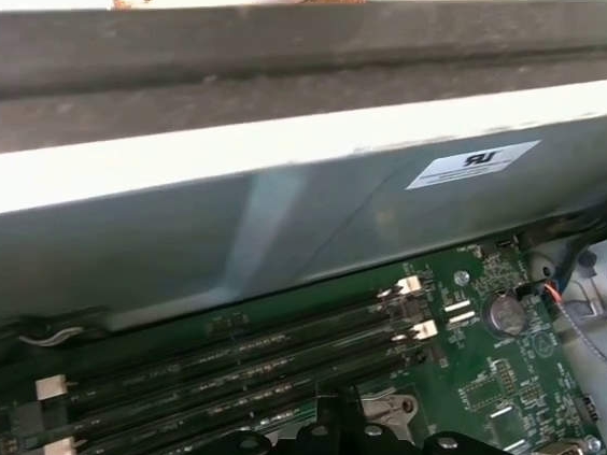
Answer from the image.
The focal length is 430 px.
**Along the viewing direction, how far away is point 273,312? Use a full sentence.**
Point 273,312 appears at a camera distance of 18.6 centimeters.

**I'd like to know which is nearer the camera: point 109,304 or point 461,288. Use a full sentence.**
Between point 109,304 and point 461,288, the one more in the foreground is point 109,304.

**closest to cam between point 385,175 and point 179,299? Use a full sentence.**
Checking point 385,175 against point 179,299, the one with less depth is point 385,175.

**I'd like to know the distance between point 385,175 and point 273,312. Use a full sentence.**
The 3D distance between point 385,175 and point 273,312 comes to 11.0 centimeters.

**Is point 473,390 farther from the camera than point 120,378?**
yes

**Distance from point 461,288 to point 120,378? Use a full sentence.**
Point 120,378 and point 461,288 are 16.1 centimeters apart.

